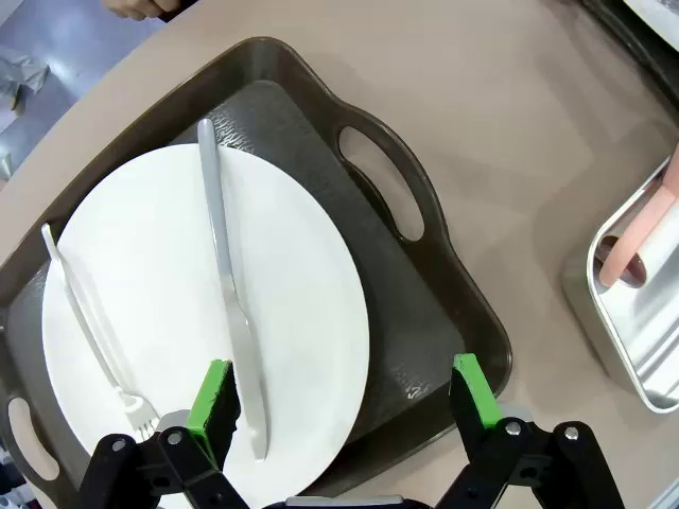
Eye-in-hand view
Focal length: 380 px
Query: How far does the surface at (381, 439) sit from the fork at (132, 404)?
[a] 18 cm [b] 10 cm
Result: [a]
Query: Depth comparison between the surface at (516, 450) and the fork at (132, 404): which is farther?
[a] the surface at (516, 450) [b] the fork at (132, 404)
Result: [b]
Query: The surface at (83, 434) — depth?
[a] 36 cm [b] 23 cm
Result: [b]
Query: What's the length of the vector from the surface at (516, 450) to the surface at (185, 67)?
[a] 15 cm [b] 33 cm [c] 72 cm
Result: [b]
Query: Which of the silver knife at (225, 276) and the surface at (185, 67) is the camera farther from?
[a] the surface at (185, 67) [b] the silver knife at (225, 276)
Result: [a]
